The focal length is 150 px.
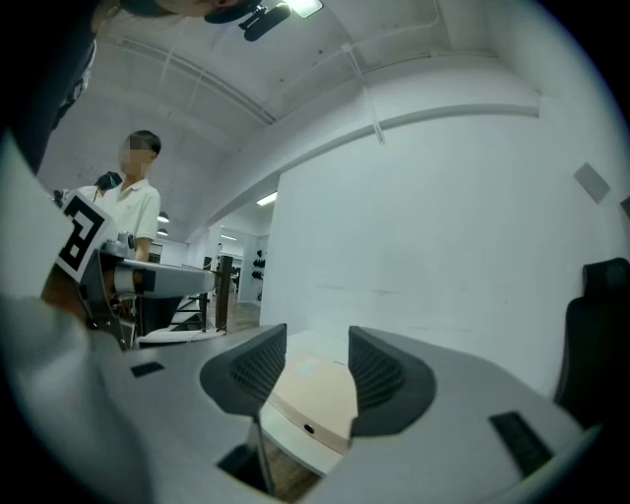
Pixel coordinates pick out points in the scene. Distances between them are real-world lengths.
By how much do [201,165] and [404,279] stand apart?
481.2 centimetres

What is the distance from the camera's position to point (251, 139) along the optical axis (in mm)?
2396

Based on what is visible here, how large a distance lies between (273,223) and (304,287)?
27.76 inches

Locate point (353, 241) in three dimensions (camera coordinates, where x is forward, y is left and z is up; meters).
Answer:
(0.832, -0.212, 0.062)

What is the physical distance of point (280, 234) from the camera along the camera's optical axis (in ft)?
4.081

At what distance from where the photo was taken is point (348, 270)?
81.7cm

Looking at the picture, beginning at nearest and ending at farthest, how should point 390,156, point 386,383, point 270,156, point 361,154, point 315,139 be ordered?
point 386,383, point 390,156, point 361,154, point 315,139, point 270,156

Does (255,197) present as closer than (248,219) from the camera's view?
Yes

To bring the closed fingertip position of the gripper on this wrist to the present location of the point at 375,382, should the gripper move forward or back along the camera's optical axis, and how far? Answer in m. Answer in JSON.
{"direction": "back", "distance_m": 0.044}

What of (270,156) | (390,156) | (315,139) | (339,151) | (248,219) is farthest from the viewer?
(248,219)

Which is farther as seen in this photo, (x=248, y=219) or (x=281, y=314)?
(x=248, y=219)

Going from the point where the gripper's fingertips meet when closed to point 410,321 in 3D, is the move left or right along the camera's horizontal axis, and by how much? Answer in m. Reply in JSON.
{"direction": "right", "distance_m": 0.437}

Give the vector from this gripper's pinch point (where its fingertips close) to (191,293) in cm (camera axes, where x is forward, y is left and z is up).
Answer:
(0.8, 11.4, 1.3)

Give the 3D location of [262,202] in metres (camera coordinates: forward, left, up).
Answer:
(3.828, 1.507, 1.388)

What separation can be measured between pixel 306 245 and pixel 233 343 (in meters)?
0.977

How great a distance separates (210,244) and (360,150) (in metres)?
4.666

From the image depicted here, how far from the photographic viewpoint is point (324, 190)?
104.2cm

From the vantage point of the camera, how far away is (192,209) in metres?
5.114

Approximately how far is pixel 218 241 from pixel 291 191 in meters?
3.983

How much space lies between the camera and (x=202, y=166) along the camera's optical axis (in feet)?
9.864

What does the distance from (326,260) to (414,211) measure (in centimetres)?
57.2

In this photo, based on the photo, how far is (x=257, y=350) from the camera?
0.237 feet

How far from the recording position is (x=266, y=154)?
1734mm

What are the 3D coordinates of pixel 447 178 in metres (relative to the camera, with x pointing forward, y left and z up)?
(0.567, -0.673, 0.381)

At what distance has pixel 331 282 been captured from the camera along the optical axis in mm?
867

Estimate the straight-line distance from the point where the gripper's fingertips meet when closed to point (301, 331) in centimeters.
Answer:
94.9

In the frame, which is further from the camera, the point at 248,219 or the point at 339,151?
the point at 248,219
